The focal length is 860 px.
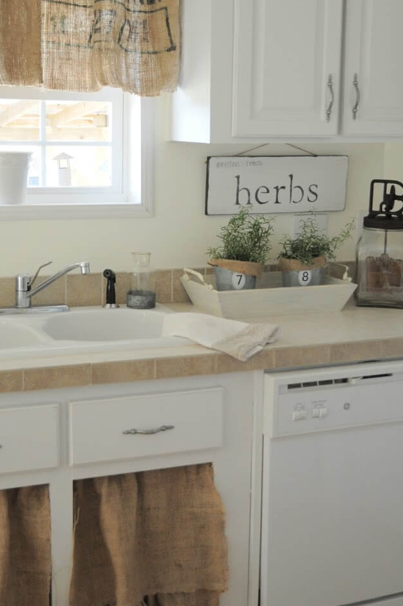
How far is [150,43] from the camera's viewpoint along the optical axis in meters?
2.55

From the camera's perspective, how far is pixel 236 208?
9.31 feet

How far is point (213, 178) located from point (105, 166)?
0.36 metres

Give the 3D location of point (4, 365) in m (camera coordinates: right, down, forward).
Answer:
(-0.46, 0.15, 2.00)

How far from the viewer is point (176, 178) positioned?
9.07 ft

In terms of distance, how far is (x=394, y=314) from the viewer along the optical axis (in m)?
2.69

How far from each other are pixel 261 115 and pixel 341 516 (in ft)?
3.76

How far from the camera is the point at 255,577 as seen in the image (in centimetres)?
231

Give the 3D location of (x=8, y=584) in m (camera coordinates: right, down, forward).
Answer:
(-0.46, 0.66, 2.04)

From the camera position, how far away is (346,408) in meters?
2.30

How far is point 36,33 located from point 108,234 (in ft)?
2.17

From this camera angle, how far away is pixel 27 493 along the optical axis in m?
2.09

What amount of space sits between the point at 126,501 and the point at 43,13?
4.52 ft

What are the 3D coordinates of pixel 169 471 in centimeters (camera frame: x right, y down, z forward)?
(-8, 43, 223)

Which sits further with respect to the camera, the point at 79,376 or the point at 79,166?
the point at 79,166

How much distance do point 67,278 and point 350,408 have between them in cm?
95

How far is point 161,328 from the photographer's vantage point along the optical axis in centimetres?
258

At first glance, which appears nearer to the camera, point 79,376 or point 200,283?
point 79,376

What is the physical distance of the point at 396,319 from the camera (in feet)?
8.56

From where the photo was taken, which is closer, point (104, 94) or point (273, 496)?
point (273, 496)

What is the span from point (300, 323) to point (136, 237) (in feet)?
2.00
